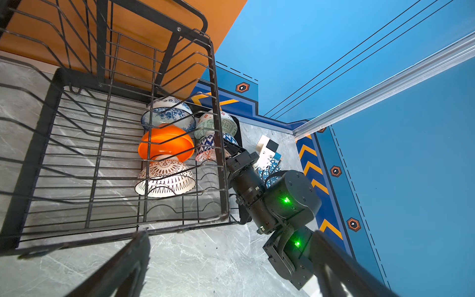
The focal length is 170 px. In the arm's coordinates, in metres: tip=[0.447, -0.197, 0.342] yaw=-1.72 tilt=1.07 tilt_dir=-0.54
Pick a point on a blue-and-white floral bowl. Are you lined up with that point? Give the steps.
Blue-and-white floral bowl: at (168, 114)
Where the gripper would land, going straight down: (134, 241)
Gap right in the picture ≈ -0.003 m
Gap up in the picture ≈ 0.223 m
Picture right, in the arm's axes = (cos(yaw), sin(yaw)) = (cos(-1.72), sin(-1.72)) = (-0.149, -0.989)
Picture up, in the arm's axes = (-sin(yaw), cos(yaw)) = (0.989, -0.149)
Move = gap right × picture right + gap up × picture up = -0.003 × (-0.149, -0.989) + 0.223 × (0.989, -0.149) = (0.221, -0.030) m
Target = tip + move = (0.447, -0.197) + (0.221, -0.030) = (0.668, -0.227) m
Length of the move = √(0.221² + (-0.030)²) = 0.223 m
Lined up (within 0.02 m)? 0.223 ≥ 0.02, so no
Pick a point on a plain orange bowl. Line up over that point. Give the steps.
Plain orange bowl: at (165, 149)
Where the gripper would land, going straight down: (134, 241)
Gap right in the picture ≈ 0.009 m
Gap up in the picture ≈ 0.159 m
Picture right, in the arm's axes = (cos(yaw), sin(yaw)) = (cos(-1.72), sin(-1.72)) = (-0.149, -0.989)
Picture up, in the arm's axes = (-sin(yaw), cos(yaw)) = (0.989, -0.149)
Move = gap right × picture right + gap up × picture up = 0.009 × (-0.149, -0.989) + 0.159 × (0.989, -0.149) = (0.156, -0.033) m
Target = tip + move = (0.447, -0.197) + (0.156, -0.033) = (0.603, -0.230) m
Length of the move = √(0.156² + (-0.033)²) = 0.159 m
Lined up before the move (within 0.02 m)? 0.159 ≥ 0.02, so no
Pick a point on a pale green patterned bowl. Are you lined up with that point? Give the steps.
Pale green patterned bowl: at (227, 126)
Where the gripper would land, going straight down: (134, 241)
Gap right in the picture ≈ 0.142 m
Gap up in the picture ≈ 0.248 m
Picture right, in the arm's axes = (cos(yaw), sin(yaw)) = (cos(-1.72), sin(-1.72)) = (-0.149, -0.989)
Picture up, in the arm's axes = (-sin(yaw), cos(yaw)) = (0.989, -0.149)
Move = gap right × picture right + gap up × picture up = 0.142 × (-0.149, -0.989) + 0.248 × (0.989, -0.149) = (0.224, -0.177) m
Target = tip + move = (0.447, -0.197) + (0.224, -0.177) = (0.671, -0.374) m
Length of the move = √(0.224² + (-0.177)²) = 0.285 m
Lined up (within 0.02 m)? 0.285 ≥ 0.02, so no
